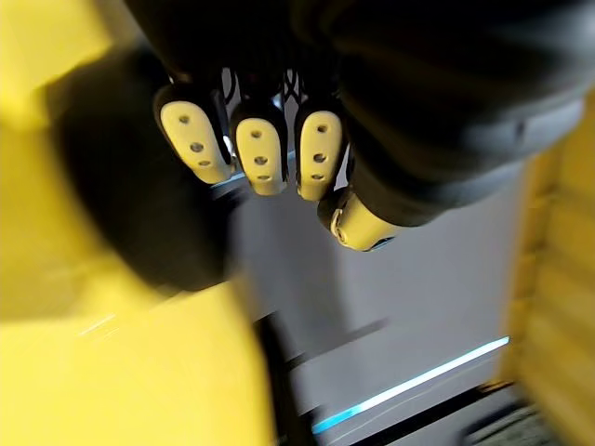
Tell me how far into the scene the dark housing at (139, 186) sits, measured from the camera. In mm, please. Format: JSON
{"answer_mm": 137}
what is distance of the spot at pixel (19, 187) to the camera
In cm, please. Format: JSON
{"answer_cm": 9.8}
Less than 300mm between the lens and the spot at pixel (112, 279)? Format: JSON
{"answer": true}
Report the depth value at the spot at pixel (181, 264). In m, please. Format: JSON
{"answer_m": 0.164}
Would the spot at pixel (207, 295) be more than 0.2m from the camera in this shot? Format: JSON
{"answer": true}
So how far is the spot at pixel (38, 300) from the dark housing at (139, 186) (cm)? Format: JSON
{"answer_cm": 6.6}
